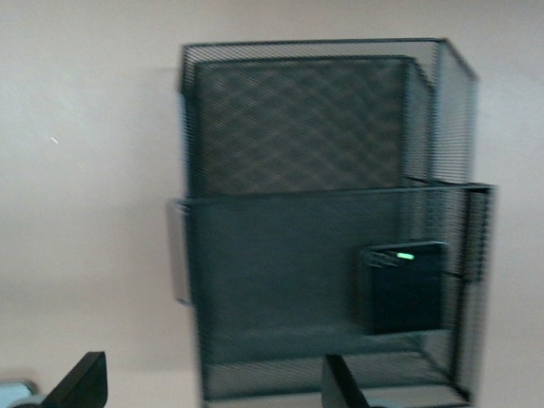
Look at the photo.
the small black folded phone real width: 0.071m
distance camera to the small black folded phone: 0.314m
